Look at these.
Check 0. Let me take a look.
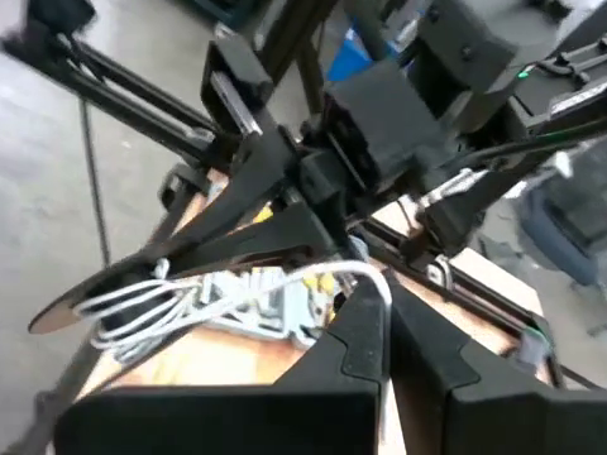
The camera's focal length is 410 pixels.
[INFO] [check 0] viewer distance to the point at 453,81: 7.7 inches.
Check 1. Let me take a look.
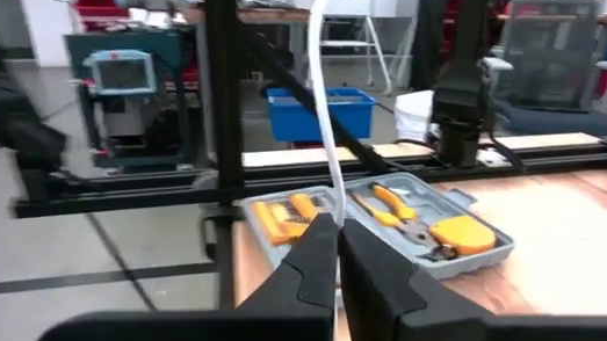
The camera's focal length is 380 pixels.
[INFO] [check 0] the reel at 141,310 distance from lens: 6.7 inches.
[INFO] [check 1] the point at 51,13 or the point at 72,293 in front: The point at 72,293.
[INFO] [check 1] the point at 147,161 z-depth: 88.3 inches.
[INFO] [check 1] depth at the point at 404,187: 21.0 inches.
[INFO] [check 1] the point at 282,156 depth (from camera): 26.0 inches.
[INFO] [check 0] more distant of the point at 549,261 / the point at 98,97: The point at 549,261.
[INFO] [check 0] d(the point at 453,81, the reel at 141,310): 6.9 inches.
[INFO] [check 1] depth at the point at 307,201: 18.6 inches.
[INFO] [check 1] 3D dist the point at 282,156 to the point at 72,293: 47.3 inches.
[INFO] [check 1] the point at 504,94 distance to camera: 85.3 inches.
